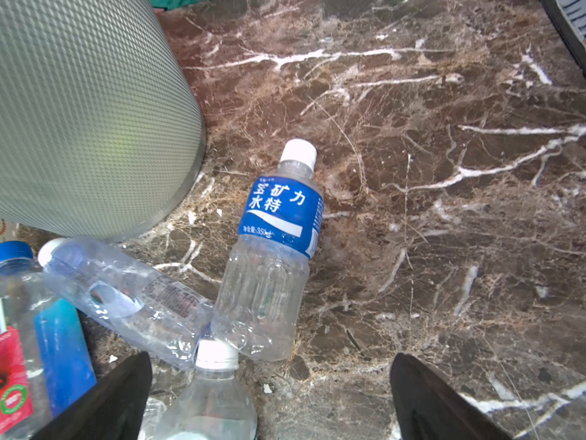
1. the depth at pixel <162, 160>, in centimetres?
Pixel <162, 160> sits about 21.8 cm away.
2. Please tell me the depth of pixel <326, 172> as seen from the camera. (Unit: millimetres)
Looks like 255 mm.
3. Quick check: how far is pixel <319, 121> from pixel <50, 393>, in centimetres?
~34.4 cm
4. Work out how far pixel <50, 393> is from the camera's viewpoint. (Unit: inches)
Depth: 7.2 in.
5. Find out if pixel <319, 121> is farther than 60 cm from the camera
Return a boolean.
False
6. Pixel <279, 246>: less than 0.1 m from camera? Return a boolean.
False
